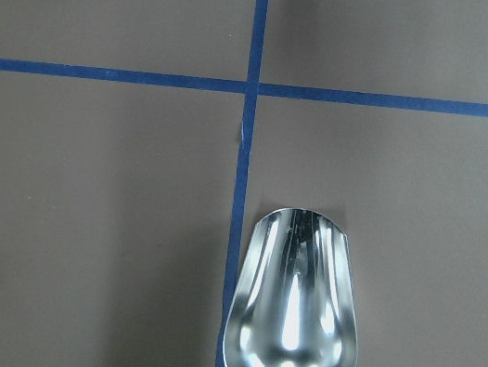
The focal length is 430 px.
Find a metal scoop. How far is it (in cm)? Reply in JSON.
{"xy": [290, 327], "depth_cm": 32.5}
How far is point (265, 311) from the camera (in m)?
0.33
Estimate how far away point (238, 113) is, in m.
0.35
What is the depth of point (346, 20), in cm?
34.8
